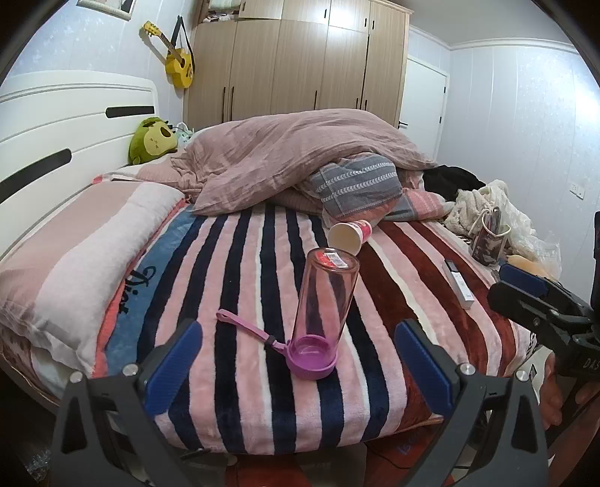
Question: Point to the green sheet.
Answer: not in frame

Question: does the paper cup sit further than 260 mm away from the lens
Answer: yes

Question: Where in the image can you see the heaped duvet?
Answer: [293, 157]

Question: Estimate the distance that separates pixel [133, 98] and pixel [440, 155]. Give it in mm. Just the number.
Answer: 3705

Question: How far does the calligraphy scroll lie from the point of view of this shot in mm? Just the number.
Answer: can't see any calligraphy scroll

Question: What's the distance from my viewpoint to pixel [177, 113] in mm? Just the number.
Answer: 1551

